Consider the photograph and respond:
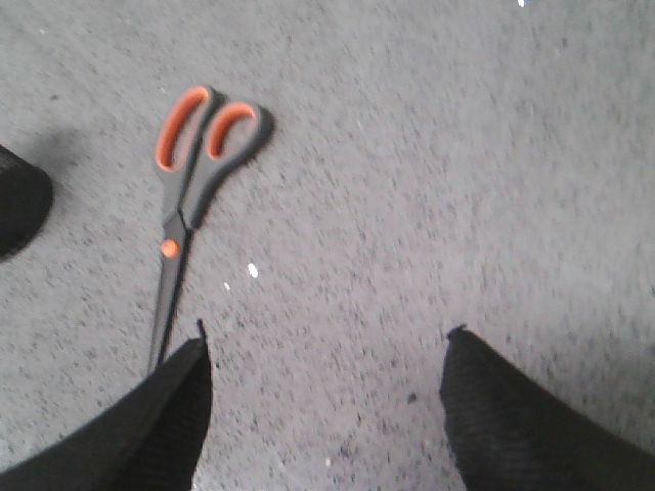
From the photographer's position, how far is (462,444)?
104 millimetres

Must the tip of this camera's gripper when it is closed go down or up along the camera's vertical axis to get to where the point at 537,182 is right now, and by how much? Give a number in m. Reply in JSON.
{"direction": "up", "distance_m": 0.060}

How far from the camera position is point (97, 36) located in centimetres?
44.0

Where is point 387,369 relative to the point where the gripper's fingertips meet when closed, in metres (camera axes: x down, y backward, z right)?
(0.035, -0.133, 0.027)

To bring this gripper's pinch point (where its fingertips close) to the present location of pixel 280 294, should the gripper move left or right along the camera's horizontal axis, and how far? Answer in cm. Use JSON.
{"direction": "left", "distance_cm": 2.9}

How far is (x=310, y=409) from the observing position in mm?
252

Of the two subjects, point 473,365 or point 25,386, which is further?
point 25,386

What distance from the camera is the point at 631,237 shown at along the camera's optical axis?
0.244 m

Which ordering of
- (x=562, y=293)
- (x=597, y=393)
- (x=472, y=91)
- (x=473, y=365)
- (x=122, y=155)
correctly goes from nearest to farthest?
(x=473, y=365), (x=597, y=393), (x=562, y=293), (x=472, y=91), (x=122, y=155)

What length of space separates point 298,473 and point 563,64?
0.880ft

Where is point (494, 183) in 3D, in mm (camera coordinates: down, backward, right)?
(-28, -276, 90)

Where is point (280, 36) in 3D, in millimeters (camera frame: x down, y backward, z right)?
(-148, -376, -38)

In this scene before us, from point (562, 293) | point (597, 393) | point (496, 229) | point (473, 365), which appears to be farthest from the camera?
point (496, 229)

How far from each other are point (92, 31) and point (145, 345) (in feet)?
0.998

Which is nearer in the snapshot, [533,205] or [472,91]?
[533,205]

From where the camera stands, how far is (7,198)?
34.7 centimetres

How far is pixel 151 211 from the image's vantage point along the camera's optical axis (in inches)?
13.28

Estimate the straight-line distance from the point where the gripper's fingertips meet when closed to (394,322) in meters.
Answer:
0.146

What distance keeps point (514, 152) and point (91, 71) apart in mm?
345

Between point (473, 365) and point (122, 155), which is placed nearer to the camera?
point (473, 365)

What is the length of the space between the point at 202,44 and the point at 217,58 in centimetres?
2.5

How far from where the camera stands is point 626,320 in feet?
0.754

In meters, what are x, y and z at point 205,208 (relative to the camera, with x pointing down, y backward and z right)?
(-0.017, -0.324, -0.081)

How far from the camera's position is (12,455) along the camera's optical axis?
290mm

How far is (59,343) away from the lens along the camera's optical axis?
0.313 meters

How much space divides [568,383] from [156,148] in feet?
0.972

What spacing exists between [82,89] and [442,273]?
33.3 cm
